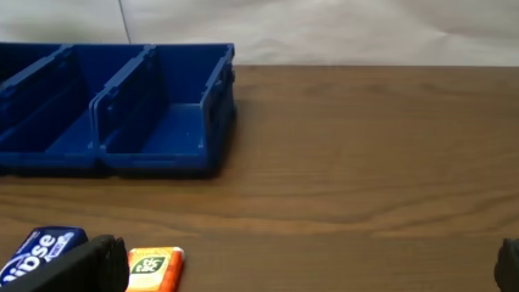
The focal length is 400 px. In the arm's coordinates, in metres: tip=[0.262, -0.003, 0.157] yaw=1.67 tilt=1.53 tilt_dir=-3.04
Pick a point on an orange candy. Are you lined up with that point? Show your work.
Orange candy: at (148, 279)
Going straight down, the gripper lands: below the picture
Error right in the picture ≈ -0.114 m
Error up in the picture ≈ 0.098 m
Picture right, in the arm's axes = (cos(yaw), sin(yaw)) = (cos(1.67), sin(1.67)) = (-0.099, 0.995)
Picture up, in the arm's axes = (-sin(yaw), cos(yaw)) = (-0.995, -0.099)
Move = error right × picture right + error up × picture up = -0.114 × (-0.099, 0.995) + 0.098 × (-0.995, -0.099) = (-0.086, -0.123) m
New position = tip + move = (0.262, -0.003) + (-0.086, -0.123) = (0.176, -0.126) m
Distance to move = √((-0.086)² + (-0.123)²) = 0.150 m
Lined up (within 0.02 m)? 0.150 ≥ 0.02, so no
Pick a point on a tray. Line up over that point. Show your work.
Tray: at (166, 127)
Going straight down, the gripper lands: below the picture
Error right in the picture ≈ -0.178 m
Error up in the picture ≈ 0.312 m
Picture right, in the arm's axes = (cos(yaw), sin(yaw)) = (cos(1.67), sin(1.67)) = (-0.099, 0.995)
Picture up, in the arm's axes = (-sin(yaw), cos(yaw)) = (-0.995, -0.099)
Move = error right × picture right + error up × picture up = -0.178 × (-0.099, 0.995) + 0.312 × (-0.995, -0.099) = (-0.293, -0.208) m
New position = tip + move = (0.262, -0.003) + (-0.293, -0.208) = (-0.031, -0.211) m
Distance to move = √((-0.293)² + (-0.208)²) = 0.359 m
Lined up to begin with (within 0.02 m)? 0.359 ≥ 0.02, so no
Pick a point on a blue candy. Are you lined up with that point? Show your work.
Blue candy: at (35, 257)
Going straight down, the gripper lands: below the picture
Error right in the picture ≈ -0.188 m
Error up in the picture ≈ 0.103 m
Picture right, in the arm's axes = (cos(yaw), sin(yaw)) = (cos(1.67), sin(1.67)) = (-0.099, 0.995)
Picture up, in the arm's axes = (-sin(yaw), cos(yaw)) = (-0.995, -0.099)
Move = error right × picture right + error up × picture up = -0.188 × (-0.099, 0.995) + 0.103 × (-0.995, -0.099) = (-0.084, -0.197) m
New position = tip + move = (0.262, -0.003) + (-0.084, -0.197) = (0.178, -0.200) m
Distance to move = √((-0.084)² + (-0.197)²) = 0.214 m
Lined up (within 0.02 m)? 0.214 ≥ 0.02, so no
